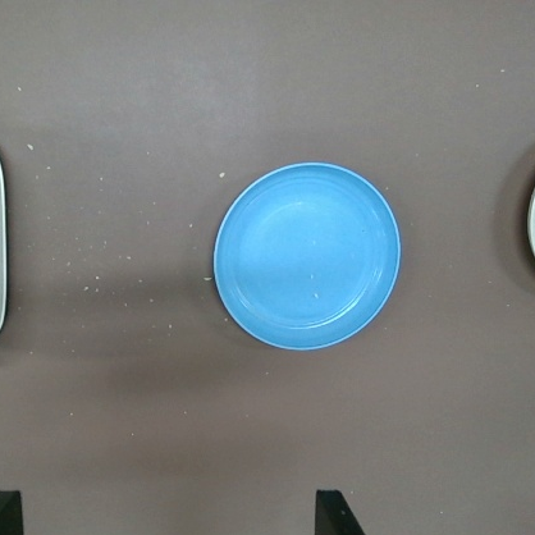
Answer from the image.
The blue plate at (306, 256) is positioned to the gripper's right.
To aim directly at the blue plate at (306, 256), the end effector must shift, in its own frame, up.
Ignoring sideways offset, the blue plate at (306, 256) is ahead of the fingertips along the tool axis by 383 mm.
